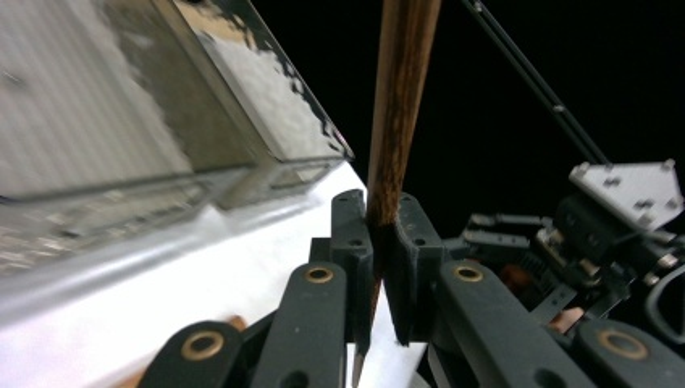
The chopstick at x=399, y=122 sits 0.069 metres from the camera.
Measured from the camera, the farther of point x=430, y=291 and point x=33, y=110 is point x=33, y=110.
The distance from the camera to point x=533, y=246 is 0.254 metres.
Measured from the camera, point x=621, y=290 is 0.219 metres away.
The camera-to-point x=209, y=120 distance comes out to 0.273 metres.
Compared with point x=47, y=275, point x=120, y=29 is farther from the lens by 0.126 metres.
